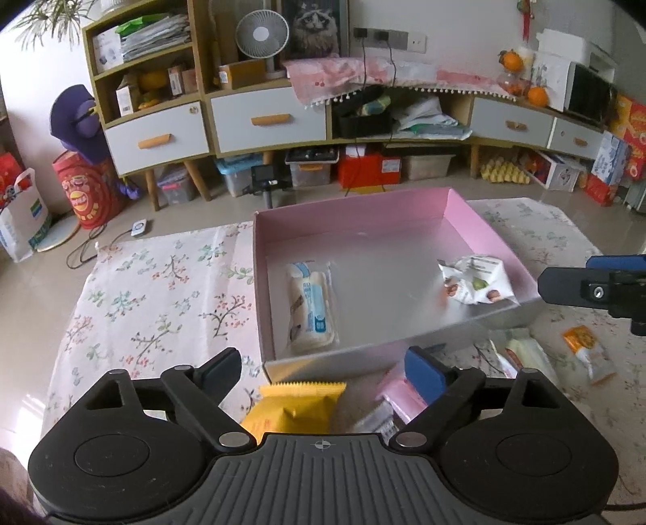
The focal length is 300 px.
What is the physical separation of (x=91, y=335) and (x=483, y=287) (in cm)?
40.6

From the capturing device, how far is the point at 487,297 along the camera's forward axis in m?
0.233

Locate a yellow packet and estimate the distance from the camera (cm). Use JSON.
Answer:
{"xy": [296, 406], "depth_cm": 17.6}

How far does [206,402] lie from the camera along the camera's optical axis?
7.5cm

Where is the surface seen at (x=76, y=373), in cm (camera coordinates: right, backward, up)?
(-26.1, -22.7, -10.0)

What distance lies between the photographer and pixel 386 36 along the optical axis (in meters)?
0.877

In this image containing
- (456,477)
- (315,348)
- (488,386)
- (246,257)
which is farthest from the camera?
(246,257)

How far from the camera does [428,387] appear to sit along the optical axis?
10.6 centimetres

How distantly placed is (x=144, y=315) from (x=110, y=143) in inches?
34.32

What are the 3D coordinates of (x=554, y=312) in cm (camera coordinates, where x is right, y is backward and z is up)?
(25.9, -26.4, -3.8)

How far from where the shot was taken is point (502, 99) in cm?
85.2

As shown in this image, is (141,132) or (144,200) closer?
(141,132)

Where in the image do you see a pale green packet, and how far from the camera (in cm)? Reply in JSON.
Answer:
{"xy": [525, 351], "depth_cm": 21.8}

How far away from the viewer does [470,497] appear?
4.0 centimetres

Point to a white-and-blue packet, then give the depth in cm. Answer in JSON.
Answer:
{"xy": [310, 306], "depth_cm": 25.2}

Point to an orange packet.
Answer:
(587, 351)

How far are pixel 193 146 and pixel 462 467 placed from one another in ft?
3.413

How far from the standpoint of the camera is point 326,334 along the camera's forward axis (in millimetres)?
234

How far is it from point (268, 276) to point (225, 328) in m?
0.072

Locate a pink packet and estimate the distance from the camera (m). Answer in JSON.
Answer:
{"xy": [397, 394], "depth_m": 0.196}

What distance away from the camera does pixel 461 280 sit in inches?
9.89

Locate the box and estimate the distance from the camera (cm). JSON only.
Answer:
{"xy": [346, 360], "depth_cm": 20.7}

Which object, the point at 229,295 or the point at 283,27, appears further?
the point at 283,27
